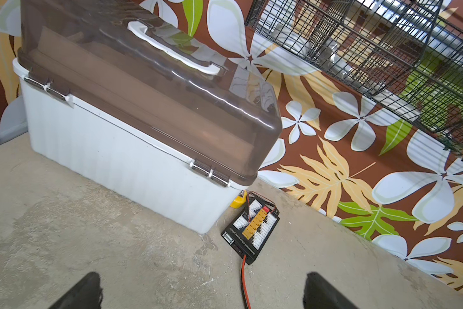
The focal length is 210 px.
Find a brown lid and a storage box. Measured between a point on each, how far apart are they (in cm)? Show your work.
Brown lid: pixel (107, 51), depth: about 22.9 cm
Storage box: pixel (145, 112), depth: about 25.4 cm
Difference across the image: about 6.6 cm
Depth difference = 25.4 - 22.9 = 2.5 cm
Total distance = sqrt(difference across the image^2 + depth difference^2) = sqrt(6.6^2 + 2.5^2) = 7.1 cm
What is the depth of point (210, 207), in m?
0.31
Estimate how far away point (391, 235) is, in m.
0.59
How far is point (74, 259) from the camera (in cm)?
26.2
